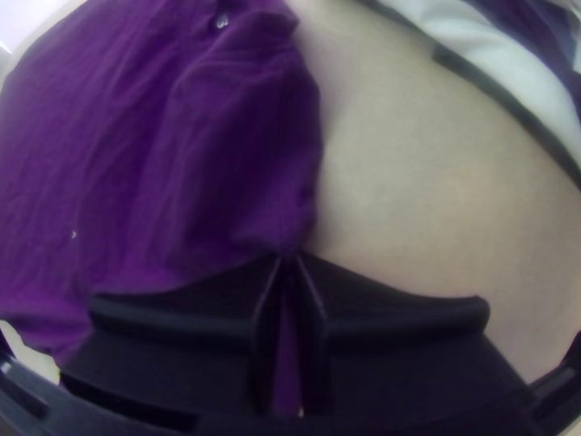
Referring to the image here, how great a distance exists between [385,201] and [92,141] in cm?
19.5

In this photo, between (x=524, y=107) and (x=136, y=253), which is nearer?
(x=524, y=107)

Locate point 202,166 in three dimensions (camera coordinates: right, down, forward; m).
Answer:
(-0.038, -0.022, 0.113)

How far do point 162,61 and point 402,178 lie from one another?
0.556ft

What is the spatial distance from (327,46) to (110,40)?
21.6cm

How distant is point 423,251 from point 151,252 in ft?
0.447

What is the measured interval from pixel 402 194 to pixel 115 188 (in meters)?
0.163

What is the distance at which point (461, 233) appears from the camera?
0.356ft

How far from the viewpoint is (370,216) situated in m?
0.119

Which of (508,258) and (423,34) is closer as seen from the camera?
(508,258)

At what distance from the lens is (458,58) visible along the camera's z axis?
0.351 ft

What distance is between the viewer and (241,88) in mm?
115

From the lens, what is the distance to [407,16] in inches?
4.05

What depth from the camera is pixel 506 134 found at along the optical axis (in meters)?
0.108

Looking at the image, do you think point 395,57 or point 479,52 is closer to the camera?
point 479,52

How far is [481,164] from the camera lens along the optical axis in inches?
4.33

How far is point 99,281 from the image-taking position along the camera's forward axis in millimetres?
145

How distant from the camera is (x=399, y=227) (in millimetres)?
116

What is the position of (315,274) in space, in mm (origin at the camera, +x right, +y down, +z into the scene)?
(7, 15, 74)

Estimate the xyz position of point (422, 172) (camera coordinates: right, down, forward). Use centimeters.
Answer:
(6.1, -2.0, 11.7)

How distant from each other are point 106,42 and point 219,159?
0.221m
